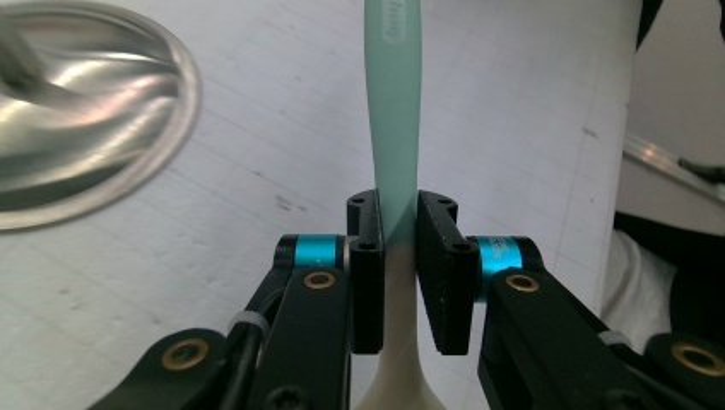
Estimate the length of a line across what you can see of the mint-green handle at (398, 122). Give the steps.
Physical size ≈ 1.2 cm
Opposite edges: (370, 122), (418, 122)
Size in pixels = 418 - 370 = 48 px
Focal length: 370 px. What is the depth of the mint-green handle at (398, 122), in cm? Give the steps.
Depth = focal length * physical size / size in pixels = 370 * 1.2 / 48 = 9.2 cm
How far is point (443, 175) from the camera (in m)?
0.207
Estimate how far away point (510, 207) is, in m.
0.204
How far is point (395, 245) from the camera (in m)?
0.093
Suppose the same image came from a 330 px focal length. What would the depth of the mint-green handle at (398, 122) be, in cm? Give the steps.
Depth = focal length * physical size / size in pixels = 330 * 1.2 / 48 = 8.2 cm
